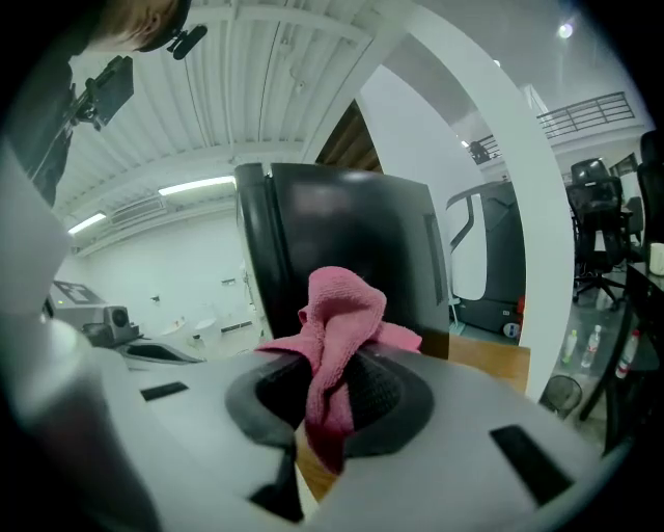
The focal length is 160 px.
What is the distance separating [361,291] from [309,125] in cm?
258.3

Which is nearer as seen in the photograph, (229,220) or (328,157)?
(328,157)

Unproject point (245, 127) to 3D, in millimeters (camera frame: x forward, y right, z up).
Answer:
(1515, -1099, 1762)

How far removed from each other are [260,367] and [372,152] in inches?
110.04

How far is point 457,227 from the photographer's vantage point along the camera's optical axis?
3.423 feet

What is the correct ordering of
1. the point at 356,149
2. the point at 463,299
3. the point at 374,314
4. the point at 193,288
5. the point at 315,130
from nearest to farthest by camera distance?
the point at 374,314
the point at 463,299
the point at 315,130
the point at 356,149
the point at 193,288

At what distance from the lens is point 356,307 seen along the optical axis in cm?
9.3

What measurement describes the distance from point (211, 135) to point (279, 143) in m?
0.990

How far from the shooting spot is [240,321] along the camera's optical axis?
10.314 feet

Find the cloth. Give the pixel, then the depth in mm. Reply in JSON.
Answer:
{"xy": [338, 322], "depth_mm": 92}

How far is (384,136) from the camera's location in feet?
3.834

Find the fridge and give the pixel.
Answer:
(342, 238)

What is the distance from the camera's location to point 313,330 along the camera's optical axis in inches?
3.70

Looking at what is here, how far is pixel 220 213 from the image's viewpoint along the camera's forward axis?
9.957ft

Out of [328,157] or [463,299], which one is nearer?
[463,299]

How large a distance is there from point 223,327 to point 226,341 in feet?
2.056

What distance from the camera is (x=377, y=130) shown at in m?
1.162

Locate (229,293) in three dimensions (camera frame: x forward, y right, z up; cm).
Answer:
(307.6, -219.6, -68.5)

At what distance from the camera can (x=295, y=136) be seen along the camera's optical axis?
1983 millimetres
